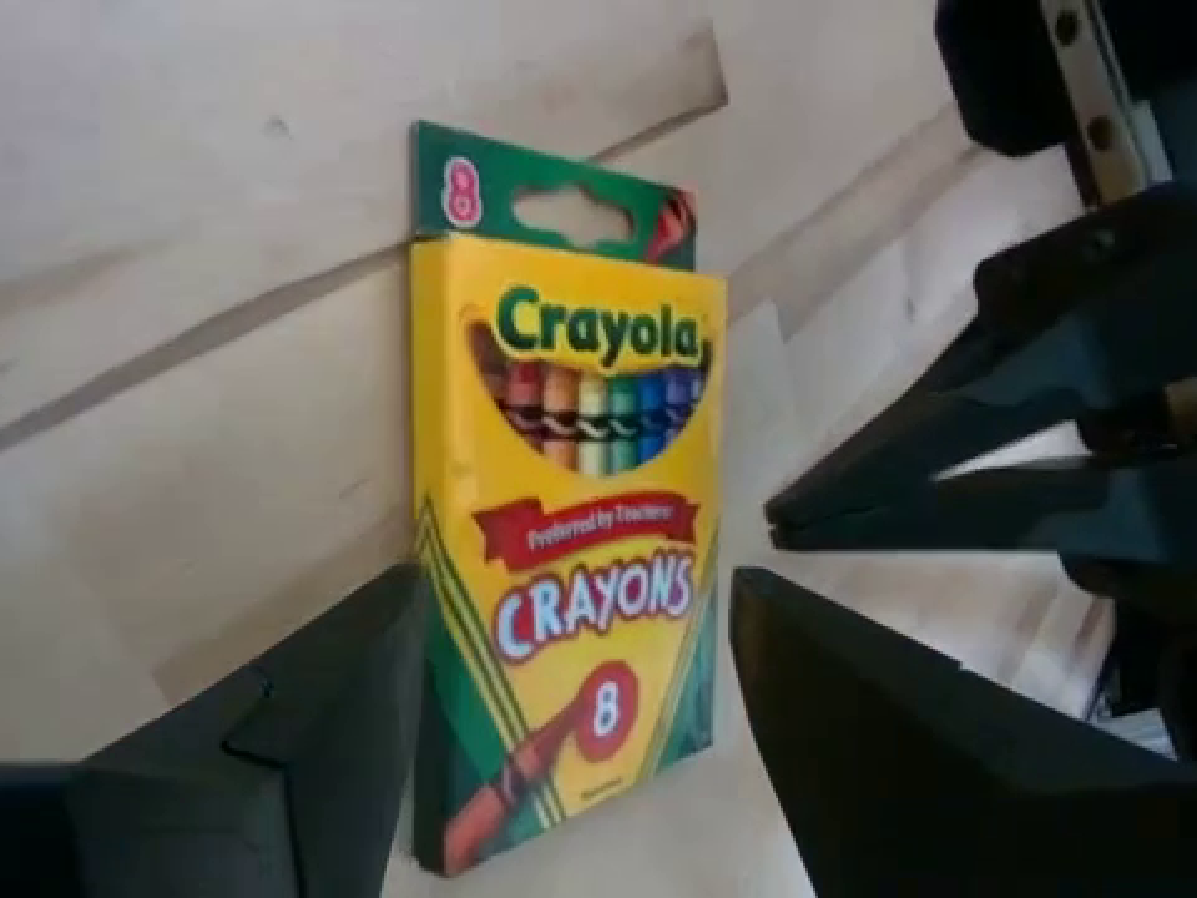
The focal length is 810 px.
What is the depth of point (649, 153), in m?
0.160
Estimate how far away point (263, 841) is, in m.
0.055
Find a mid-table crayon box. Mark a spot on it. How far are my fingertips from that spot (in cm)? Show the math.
Where the fingertips would meet: pixel (580, 598), depth ≈ 11.0 cm
Mid-table crayon box: pixel (567, 347), depth ≈ 13.2 cm
Ahead = object depth - fingertip depth = 13.2 - 11.0 = 2.2 cm
Right of the fingertips ≈ 0.0 cm
Down from the fingertips ≈ -3.7 cm
Straight-line distance = sqrt(ahead^2 + right^2 + down^2) = sqrt(2.2^2 + 0.0^2 + (-3.7)^2) = 4.3 cm
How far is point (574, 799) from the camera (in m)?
0.140
